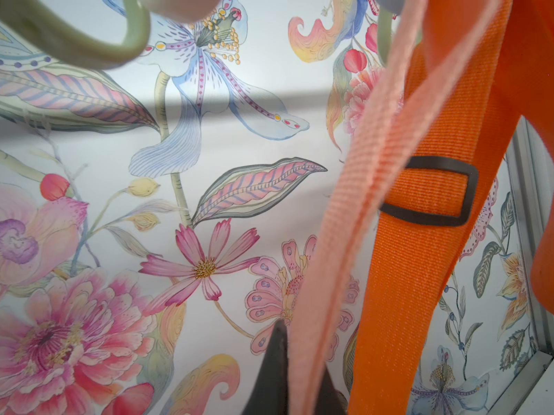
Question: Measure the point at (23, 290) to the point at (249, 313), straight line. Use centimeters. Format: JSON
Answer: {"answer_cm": 17.3}

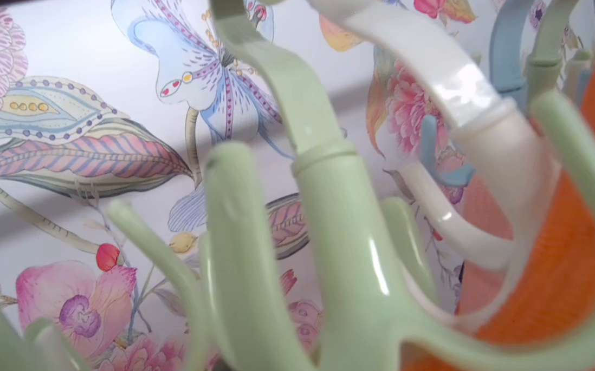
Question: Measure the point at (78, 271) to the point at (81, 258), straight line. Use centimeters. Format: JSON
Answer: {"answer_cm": 0.9}

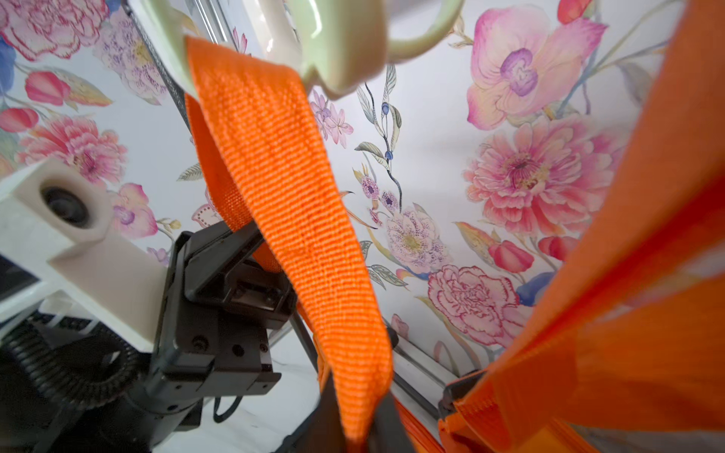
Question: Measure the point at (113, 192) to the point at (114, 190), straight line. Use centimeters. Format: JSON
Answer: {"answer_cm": 0.3}

